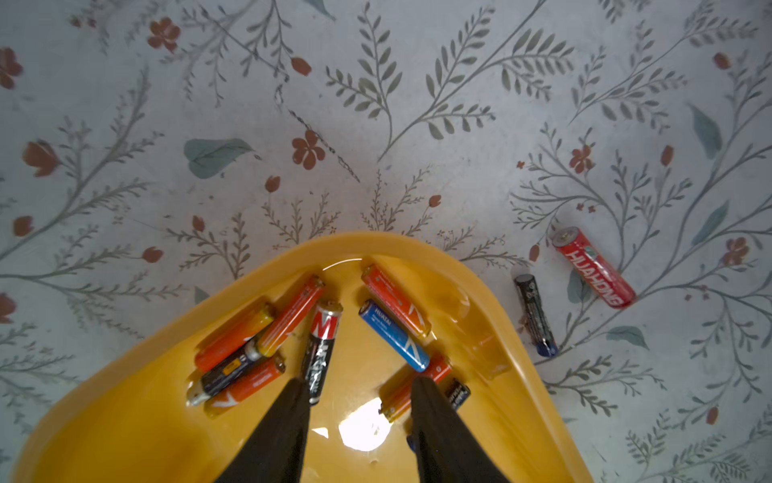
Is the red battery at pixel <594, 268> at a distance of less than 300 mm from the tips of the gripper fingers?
Yes.

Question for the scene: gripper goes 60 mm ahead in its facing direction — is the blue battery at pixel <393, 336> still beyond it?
No.

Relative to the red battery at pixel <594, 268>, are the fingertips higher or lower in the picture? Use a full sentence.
The fingertips are lower in the picture.

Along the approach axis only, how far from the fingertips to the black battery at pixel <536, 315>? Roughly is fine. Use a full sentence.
In the gripper's forward direction, the gap from the tips to the black battery at pixel <536, 315> measures 50 mm.

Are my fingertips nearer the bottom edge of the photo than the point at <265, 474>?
No.

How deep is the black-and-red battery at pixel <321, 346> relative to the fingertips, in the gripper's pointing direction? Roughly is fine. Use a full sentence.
The forward distance from the fingertips along the gripper's pointing direction to the black-and-red battery at pixel <321, 346> is 36 mm.

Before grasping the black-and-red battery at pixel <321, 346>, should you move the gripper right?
No.

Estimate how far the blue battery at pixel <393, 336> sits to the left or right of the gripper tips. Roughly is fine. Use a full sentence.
The lateral move that lines the hand up with the blue battery at pixel <393, 336> is 13 mm right.

